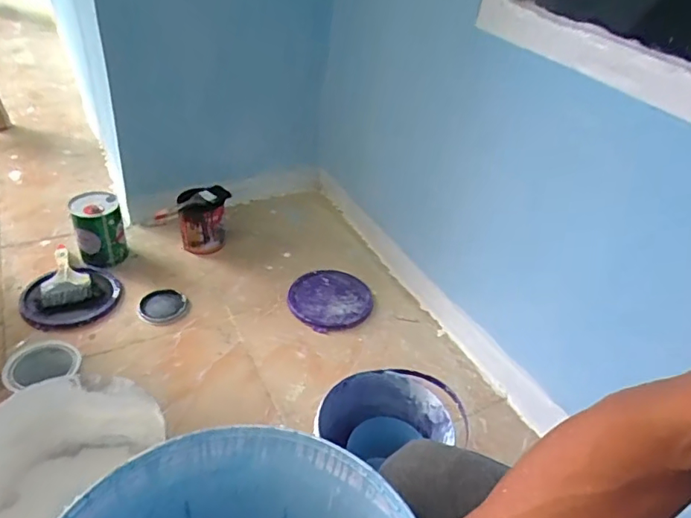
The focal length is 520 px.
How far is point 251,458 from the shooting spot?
0.489 meters

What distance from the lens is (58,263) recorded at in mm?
1117

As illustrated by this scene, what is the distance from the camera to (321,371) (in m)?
0.980

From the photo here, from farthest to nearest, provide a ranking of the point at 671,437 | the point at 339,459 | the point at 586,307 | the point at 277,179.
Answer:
the point at 277,179 > the point at 586,307 > the point at 339,459 > the point at 671,437

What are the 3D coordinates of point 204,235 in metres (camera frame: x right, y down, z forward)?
(-0.322, -0.053, 1.187)

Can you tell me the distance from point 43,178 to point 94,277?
1.534 ft

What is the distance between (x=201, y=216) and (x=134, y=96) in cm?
34.5

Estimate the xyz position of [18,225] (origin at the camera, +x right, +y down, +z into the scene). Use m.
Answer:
(-0.775, -0.079, 1.234)

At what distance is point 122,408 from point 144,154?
852 millimetres

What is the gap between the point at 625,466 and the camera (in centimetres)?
32.6

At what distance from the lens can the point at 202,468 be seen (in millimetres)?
480

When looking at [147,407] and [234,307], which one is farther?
[234,307]

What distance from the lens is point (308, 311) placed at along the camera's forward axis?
1091 millimetres

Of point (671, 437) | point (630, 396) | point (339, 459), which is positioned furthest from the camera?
point (339, 459)

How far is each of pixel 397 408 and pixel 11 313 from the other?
765mm

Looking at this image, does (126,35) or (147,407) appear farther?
(126,35)

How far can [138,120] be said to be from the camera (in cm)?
130.7

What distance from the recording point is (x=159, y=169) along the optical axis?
4.726 feet

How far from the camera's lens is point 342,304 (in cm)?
111.7

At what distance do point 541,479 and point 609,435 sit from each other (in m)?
0.052

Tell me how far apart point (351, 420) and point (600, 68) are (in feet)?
1.983

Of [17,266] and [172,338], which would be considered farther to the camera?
[17,266]

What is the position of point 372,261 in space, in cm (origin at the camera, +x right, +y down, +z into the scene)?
(6.4, 0.6, 123.1)
